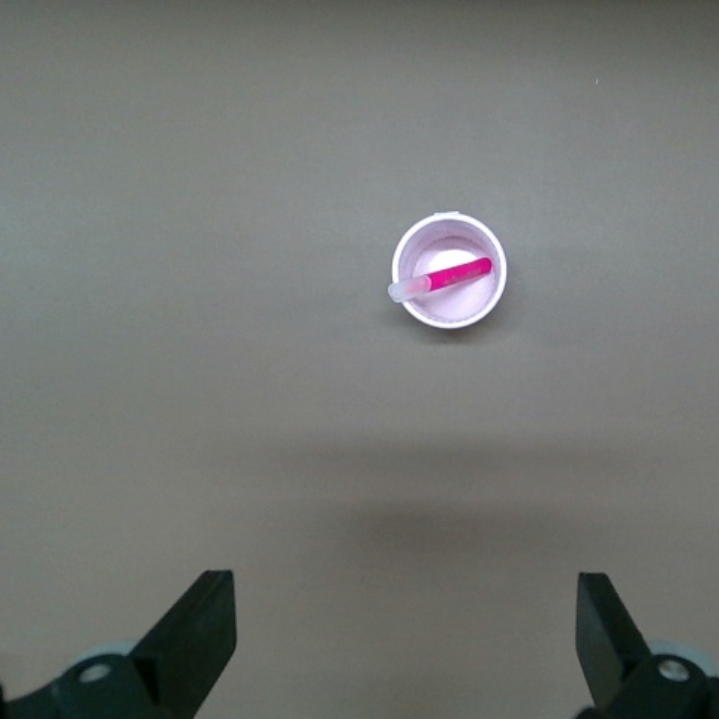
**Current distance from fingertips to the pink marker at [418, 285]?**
Roughly 12.7 inches.

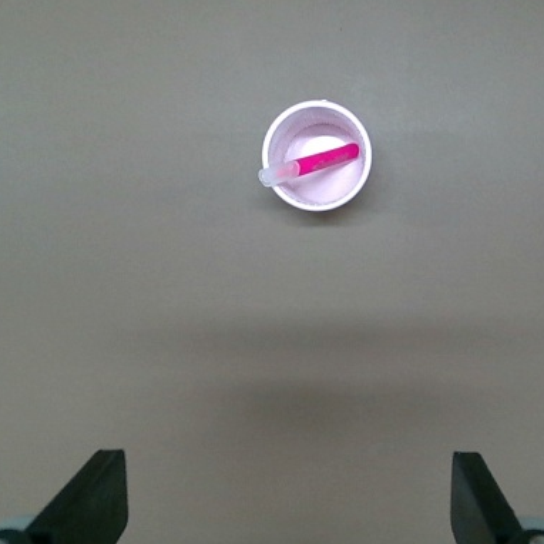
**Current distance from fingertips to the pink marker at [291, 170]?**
Roughly 12.8 inches.

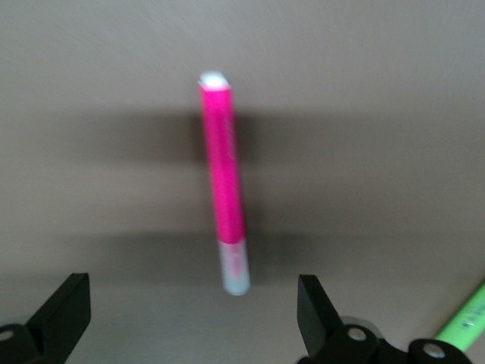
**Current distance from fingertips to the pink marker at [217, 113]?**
Roughly 3.4 inches.

